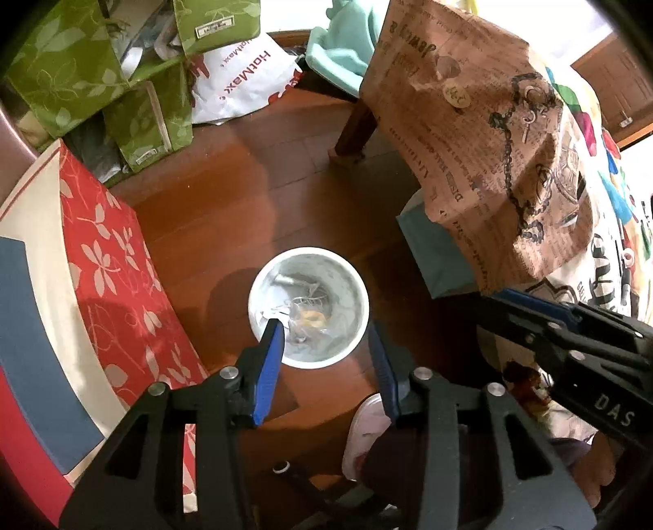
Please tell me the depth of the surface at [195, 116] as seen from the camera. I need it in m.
0.506m
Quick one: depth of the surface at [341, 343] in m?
0.393m
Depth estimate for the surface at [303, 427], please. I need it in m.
0.487m
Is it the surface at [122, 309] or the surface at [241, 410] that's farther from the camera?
The surface at [122, 309]
